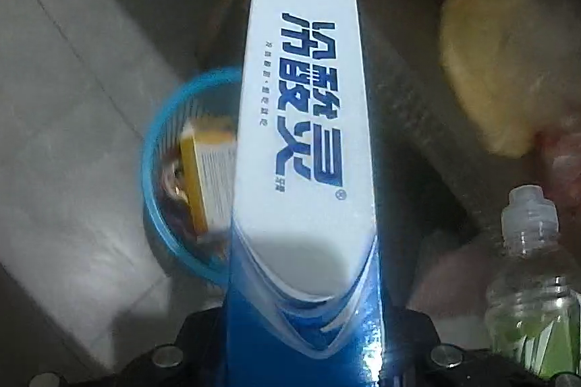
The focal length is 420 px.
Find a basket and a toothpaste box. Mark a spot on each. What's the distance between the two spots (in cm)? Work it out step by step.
Basket: pixel (171, 167), depth: about 49.9 cm
Toothpaste box: pixel (302, 222), depth: about 9.0 cm
Offset in the image plane: about 17.2 cm
Depth offset = 49.9 - 9.0 = 40.9 cm
Distance = sqrt(offset in the image plane^2 + depth offset^2) = sqrt(17.2^2 + 40.9^2) = 44.4 cm
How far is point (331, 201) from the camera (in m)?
0.093
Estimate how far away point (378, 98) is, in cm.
43.0
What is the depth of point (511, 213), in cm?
26.4
